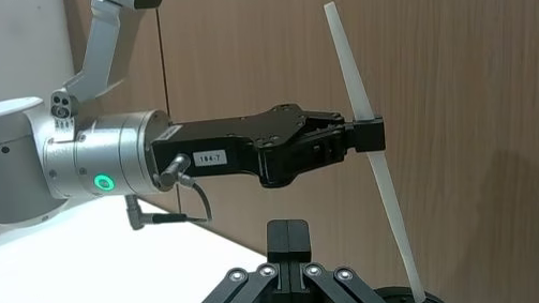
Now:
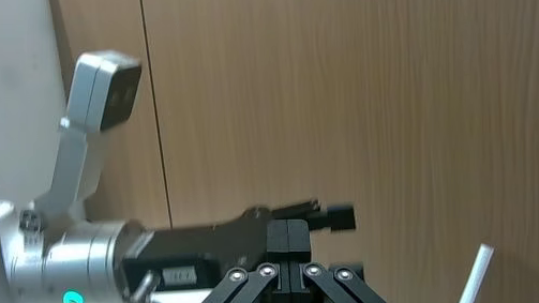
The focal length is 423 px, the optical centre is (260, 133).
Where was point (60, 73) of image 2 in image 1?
[65, 27]
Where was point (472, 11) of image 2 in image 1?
out of view
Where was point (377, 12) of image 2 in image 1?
out of view
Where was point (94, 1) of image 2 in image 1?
out of view
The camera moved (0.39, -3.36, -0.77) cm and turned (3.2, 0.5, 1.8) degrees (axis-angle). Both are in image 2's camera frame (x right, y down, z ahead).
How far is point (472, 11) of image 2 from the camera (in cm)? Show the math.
In image 1: out of view, so can't triangulate
Depth ≈ 33.3 cm
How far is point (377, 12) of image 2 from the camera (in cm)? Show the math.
In image 1: out of view, so can't triangulate
Depth ≈ 38.8 cm
